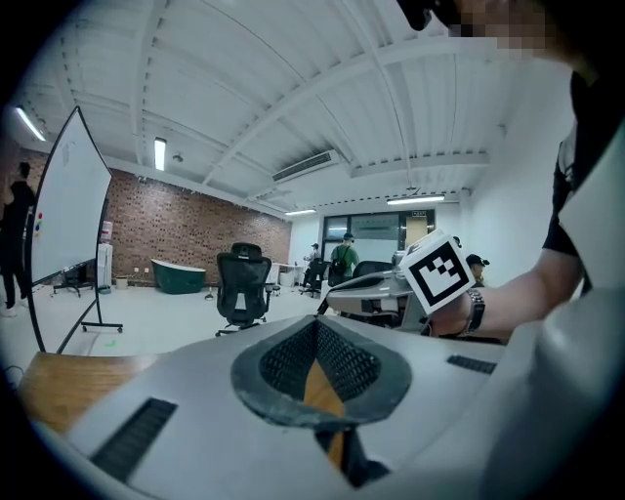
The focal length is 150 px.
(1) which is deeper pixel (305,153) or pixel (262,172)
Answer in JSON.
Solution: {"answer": "pixel (262,172)"}
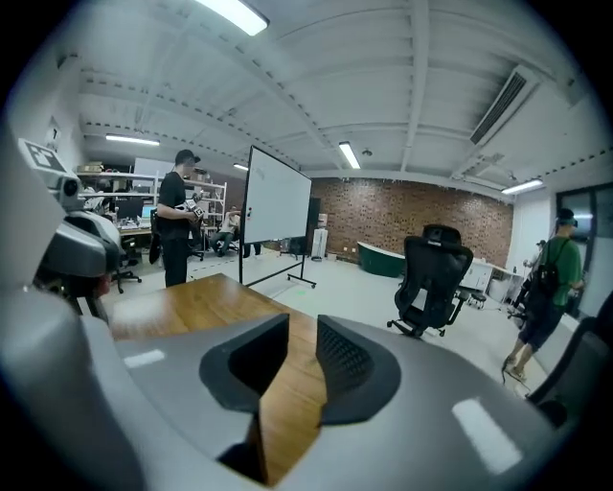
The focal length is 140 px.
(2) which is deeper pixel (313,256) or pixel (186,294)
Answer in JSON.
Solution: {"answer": "pixel (313,256)"}
